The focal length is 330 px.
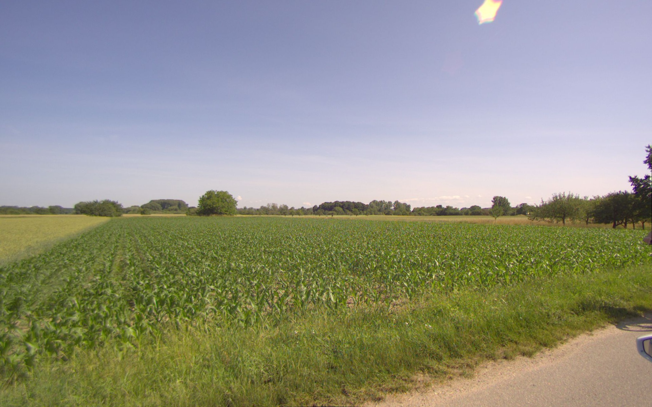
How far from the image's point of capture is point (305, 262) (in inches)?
528

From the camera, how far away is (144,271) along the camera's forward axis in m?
12.8

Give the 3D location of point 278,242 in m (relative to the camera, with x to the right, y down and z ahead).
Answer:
(-3.11, 2.20, 20.88)

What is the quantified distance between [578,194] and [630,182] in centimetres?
757

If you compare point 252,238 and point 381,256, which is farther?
point 252,238

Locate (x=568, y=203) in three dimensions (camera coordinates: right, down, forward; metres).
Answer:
(37.78, -0.40, 52.65)

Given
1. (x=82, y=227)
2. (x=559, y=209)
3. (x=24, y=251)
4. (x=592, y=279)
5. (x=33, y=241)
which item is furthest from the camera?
(x=559, y=209)

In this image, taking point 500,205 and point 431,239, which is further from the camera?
point 500,205

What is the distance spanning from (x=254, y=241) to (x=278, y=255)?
7.25 meters

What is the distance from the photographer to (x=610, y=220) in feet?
158

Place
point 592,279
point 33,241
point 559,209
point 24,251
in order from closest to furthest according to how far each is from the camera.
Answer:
point 592,279 < point 24,251 < point 33,241 < point 559,209

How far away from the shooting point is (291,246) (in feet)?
59.1

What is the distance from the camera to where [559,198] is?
5341cm

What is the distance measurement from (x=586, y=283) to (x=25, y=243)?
2436cm

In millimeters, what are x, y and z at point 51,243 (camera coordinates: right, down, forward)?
(-18955, 2437, 22890)

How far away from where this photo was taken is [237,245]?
1893 cm

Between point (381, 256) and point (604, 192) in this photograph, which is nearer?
point (381, 256)

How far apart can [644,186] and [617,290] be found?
181ft

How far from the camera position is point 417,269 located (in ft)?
33.3

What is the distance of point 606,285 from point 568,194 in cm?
5941

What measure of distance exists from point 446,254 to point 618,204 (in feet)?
161

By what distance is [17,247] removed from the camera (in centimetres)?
1636

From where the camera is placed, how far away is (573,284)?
609 cm
